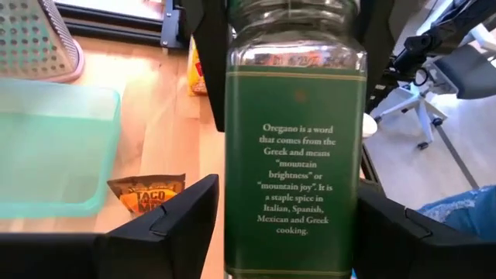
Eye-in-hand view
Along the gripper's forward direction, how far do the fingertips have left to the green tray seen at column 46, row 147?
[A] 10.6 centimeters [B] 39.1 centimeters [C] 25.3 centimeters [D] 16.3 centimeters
C
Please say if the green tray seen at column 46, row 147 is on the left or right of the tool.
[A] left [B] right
A
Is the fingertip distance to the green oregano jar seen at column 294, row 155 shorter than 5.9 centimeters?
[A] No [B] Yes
B
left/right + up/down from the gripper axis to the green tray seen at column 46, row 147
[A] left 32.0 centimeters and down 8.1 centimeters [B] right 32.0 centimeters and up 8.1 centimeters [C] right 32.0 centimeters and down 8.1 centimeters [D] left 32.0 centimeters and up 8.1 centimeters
A
